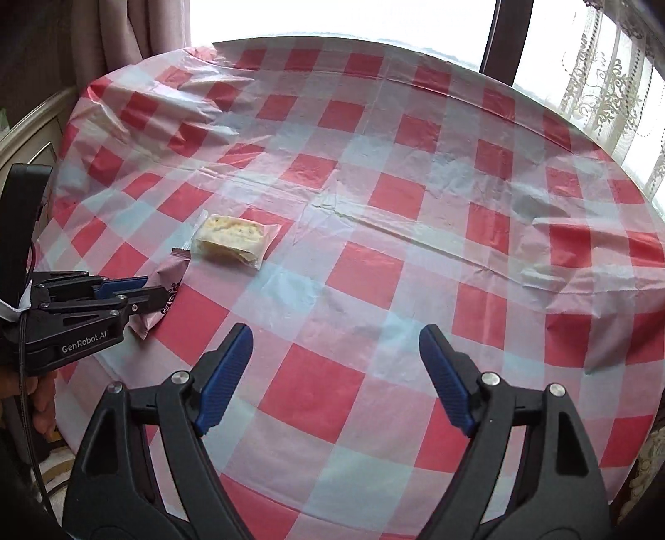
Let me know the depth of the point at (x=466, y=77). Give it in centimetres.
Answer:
29
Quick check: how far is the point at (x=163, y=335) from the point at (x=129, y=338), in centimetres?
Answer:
4
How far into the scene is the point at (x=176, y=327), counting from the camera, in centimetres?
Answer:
17
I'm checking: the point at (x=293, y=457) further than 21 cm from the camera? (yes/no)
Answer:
No
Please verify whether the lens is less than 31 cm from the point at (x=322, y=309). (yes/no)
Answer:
Yes
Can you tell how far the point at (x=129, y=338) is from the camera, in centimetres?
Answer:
15
